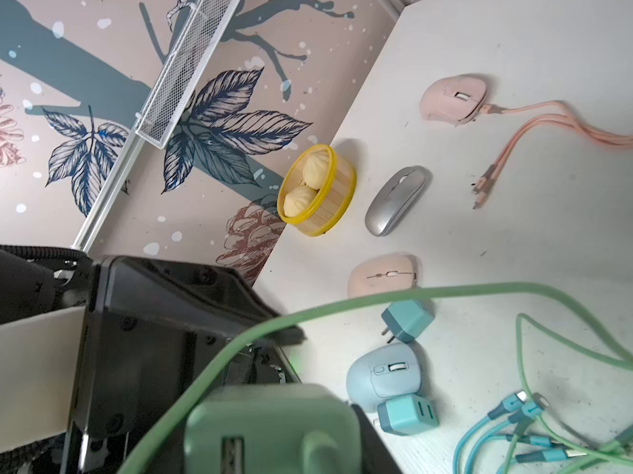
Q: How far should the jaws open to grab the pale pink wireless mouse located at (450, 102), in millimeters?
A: approximately 85 millimeters
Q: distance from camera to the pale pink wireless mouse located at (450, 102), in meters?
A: approximately 0.451 meters
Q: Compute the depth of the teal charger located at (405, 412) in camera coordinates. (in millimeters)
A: approximately 326 millimeters
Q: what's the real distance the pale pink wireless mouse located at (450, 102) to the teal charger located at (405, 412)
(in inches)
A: approximately 15.1 inches
